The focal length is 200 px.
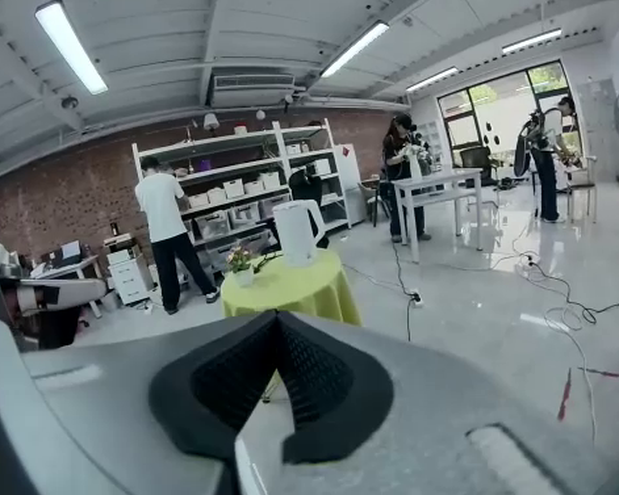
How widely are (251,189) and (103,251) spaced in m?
2.341

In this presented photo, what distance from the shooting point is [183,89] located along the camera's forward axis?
1.910 metres

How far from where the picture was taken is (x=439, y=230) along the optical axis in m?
2.358

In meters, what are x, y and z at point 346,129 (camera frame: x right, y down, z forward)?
(0.845, -2.466, 3.750)

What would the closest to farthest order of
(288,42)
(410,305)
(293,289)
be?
(293,289) < (410,305) < (288,42)

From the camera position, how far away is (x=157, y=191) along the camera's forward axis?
1417 mm

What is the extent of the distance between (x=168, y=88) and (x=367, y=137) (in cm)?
401.5

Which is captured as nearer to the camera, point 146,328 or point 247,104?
point 146,328

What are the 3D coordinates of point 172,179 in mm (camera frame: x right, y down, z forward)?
(-1305, -630, 1547)

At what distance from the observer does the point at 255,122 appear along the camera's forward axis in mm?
2801

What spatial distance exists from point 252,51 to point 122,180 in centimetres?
251.2

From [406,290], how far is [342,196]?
6.855ft

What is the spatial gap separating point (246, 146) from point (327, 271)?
282.7 cm

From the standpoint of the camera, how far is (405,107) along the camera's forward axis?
4.085m

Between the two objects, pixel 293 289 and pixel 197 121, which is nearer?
pixel 293 289

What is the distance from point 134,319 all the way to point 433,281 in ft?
9.370

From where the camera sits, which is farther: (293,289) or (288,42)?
(288,42)

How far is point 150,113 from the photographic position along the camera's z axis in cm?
185.0

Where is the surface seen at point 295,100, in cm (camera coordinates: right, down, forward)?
(-18.4, -251.7, 284.1)

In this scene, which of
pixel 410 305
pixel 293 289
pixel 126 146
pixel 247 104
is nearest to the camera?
pixel 293 289

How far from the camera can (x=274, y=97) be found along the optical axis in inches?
104.36

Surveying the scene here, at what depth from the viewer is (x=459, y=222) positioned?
6.707 feet

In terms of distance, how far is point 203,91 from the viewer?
193.2 centimetres
